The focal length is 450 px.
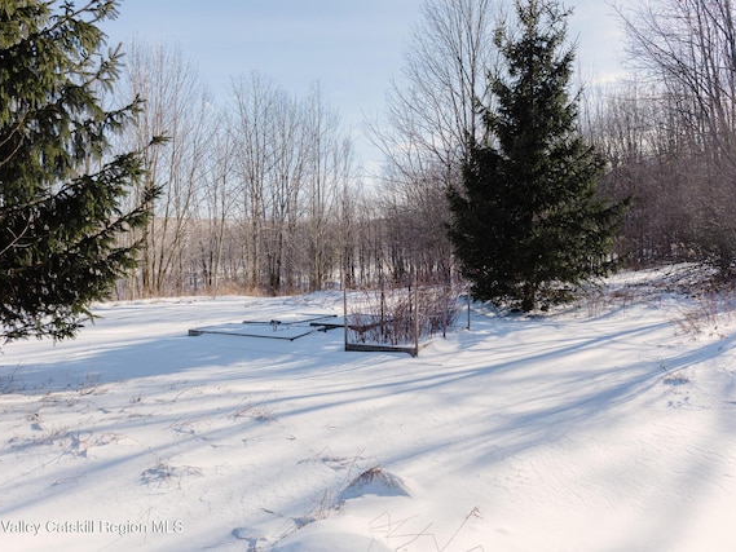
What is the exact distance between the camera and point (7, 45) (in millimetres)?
3574

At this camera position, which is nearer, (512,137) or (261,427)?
(261,427)

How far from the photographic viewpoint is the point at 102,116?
4012 millimetres

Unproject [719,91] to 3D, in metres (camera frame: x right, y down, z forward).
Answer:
(8.06, -4.24, 10.50)

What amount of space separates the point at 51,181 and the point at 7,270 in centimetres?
83

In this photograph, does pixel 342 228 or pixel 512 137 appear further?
pixel 342 228

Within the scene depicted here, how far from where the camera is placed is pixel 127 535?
2.08 m

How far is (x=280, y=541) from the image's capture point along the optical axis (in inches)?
79.2

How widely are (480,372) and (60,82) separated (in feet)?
16.5

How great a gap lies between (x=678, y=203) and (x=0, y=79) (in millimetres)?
17516

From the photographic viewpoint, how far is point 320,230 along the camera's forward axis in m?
25.9

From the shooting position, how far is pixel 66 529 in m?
2.11

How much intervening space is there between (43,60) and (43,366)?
3.74 metres

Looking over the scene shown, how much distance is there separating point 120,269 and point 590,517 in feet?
13.3

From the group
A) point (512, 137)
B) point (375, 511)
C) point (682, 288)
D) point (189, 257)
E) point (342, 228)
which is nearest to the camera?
point (375, 511)

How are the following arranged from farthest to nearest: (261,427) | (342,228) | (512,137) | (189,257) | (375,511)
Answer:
(189,257) → (342,228) → (512,137) → (261,427) → (375,511)

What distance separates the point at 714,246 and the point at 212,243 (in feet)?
91.5

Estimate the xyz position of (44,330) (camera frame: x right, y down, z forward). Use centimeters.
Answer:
(-319, 54, 433)

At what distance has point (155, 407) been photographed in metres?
3.86

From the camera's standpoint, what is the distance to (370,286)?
25.9ft

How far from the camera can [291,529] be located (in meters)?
2.16

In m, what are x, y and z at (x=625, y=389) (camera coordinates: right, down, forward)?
(2.53, 1.12, 4.48)

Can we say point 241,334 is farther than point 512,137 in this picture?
No
